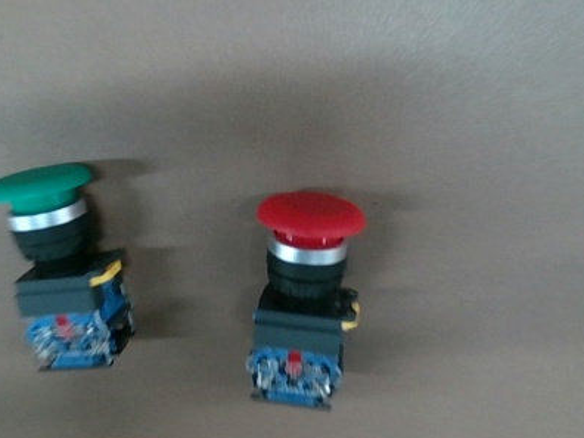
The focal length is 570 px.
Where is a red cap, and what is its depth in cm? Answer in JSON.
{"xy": [307, 220], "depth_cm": 20.0}
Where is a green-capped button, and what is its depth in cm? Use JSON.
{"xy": [37, 190], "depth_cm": 20.9}
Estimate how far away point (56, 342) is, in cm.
23.1
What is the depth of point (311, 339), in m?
0.215
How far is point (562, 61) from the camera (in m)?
0.197
